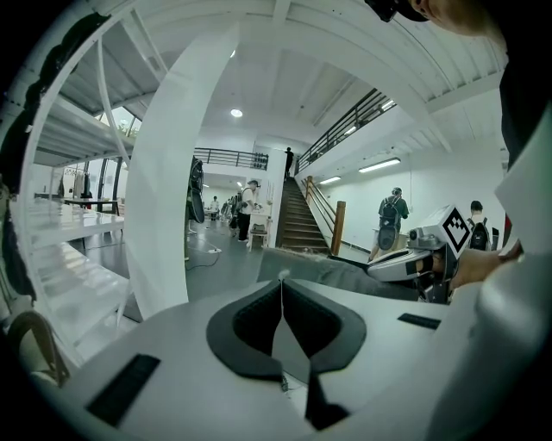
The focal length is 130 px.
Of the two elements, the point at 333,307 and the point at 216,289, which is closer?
the point at 333,307

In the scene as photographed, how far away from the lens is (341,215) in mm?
3149

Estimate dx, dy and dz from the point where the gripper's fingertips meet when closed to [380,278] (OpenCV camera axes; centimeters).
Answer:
(14.5, 3.8, 4.2)

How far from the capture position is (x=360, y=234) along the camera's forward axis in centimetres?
395.4

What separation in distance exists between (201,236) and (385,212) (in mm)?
4177

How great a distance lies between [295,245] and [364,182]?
3266 mm

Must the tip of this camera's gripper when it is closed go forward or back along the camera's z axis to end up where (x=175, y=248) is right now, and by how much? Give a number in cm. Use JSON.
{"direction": "forward", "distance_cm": 50.6}

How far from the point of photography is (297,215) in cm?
417.0

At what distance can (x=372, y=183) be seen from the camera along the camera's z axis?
3631mm

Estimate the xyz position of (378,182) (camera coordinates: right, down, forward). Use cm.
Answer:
(316.4, -108.4, 341.0)

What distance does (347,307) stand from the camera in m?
0.058

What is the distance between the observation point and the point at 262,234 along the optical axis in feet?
9.716

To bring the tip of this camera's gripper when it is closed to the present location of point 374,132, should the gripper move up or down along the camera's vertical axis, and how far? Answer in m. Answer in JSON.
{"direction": "up", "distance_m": 1.874}

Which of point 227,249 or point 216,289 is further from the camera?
point 227,249

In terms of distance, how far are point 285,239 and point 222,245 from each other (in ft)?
4.960

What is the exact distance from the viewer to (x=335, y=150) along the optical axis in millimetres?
3481

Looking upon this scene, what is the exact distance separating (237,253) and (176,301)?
1878mm

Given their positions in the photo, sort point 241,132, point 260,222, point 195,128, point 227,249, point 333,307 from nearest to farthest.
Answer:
point 333,307
point 195,128
point 227,249
point 260,222
point 241,132

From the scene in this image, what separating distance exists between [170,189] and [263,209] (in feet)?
8.830

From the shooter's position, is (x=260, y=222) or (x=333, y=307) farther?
(x=260, y=222)

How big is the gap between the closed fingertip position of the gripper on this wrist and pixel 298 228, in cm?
366.4

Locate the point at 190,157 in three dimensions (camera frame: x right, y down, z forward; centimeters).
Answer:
(-49.9, -34.5, 63.5)

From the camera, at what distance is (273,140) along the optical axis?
5.612m

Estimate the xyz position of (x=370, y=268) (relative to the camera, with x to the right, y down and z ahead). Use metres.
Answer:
(0.140, 0.078, 0.164)

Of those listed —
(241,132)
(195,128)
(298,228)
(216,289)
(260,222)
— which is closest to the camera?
(195,128)

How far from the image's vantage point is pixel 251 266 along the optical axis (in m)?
1.986

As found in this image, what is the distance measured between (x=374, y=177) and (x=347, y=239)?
2373 mm
